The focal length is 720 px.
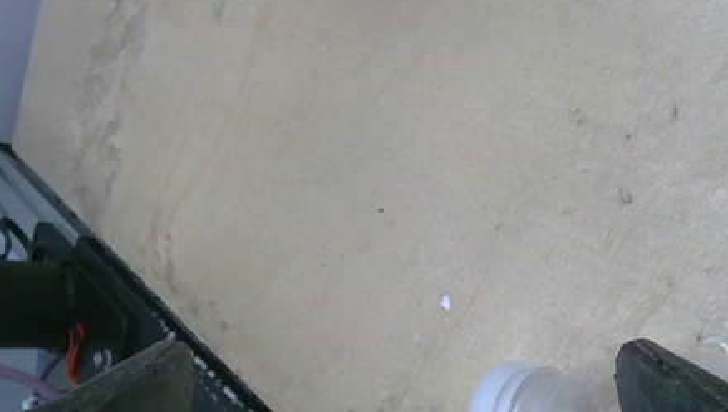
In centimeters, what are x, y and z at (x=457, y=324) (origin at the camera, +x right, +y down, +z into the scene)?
(3.7, 4.6, 27.3)

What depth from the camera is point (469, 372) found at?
0.873 ft

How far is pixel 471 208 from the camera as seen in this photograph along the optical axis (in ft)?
0.907

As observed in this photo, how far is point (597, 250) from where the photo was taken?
233 millimetres

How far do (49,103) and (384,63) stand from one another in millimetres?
439

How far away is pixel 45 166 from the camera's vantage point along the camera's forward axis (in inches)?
25.46

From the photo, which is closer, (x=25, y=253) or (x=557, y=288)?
(x=557, y=288)

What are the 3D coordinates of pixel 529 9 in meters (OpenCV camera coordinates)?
(0.061, -0.072, 0.269)

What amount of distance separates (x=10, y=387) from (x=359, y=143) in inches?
18.72

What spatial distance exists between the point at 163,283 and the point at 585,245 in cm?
30.0

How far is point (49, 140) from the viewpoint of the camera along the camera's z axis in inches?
25.34

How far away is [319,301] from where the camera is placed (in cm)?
33.8

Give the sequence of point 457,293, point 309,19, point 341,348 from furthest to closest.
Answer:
point 309,19, point 341,348, point 457,293

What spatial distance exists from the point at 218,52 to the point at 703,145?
0.302m

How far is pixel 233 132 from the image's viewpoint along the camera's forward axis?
0.416 metres

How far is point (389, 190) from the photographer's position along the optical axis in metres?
0.312

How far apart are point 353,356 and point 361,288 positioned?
30mm

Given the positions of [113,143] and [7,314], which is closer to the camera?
[7,314]

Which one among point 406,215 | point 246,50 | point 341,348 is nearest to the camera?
point 406,215

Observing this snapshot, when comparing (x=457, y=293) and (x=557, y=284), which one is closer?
(x=557, y=284)

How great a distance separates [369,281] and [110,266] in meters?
0.267

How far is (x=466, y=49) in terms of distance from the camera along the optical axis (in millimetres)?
290

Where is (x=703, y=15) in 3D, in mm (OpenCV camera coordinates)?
(104, -58, 217)
